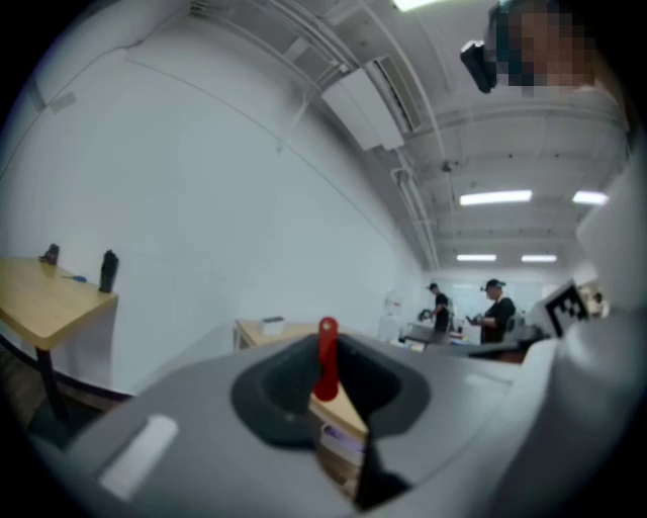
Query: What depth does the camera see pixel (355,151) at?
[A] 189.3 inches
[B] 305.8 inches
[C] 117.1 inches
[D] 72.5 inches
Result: D
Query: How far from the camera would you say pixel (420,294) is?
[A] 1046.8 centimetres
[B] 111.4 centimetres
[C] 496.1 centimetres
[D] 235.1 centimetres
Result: C
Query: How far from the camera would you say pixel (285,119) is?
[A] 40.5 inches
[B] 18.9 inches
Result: A
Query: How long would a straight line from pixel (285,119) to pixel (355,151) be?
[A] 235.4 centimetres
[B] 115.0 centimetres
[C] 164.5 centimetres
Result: B
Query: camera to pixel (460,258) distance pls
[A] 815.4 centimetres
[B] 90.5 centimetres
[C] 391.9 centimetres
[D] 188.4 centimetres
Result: C
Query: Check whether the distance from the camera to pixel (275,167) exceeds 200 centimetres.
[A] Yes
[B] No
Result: B
